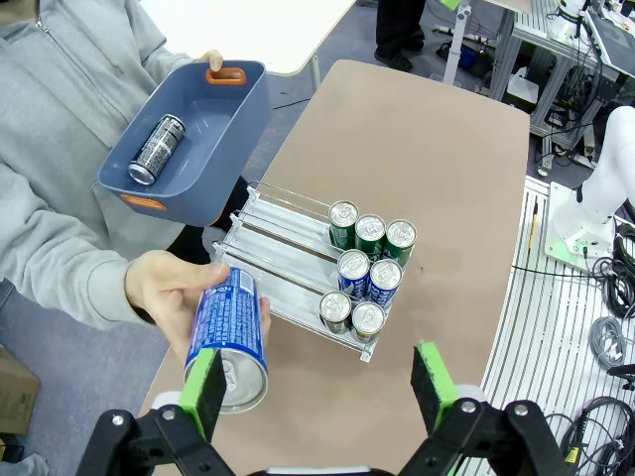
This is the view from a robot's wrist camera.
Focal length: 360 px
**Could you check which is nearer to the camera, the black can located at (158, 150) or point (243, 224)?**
the black can located at (158, 150)

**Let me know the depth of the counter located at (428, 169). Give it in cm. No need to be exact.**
80 centimetres

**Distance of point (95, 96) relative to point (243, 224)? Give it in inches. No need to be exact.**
16 inches

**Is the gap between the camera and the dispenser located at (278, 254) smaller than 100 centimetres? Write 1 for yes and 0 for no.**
1

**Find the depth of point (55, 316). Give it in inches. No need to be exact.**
64 inches

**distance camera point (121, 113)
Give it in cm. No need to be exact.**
53 centimetres

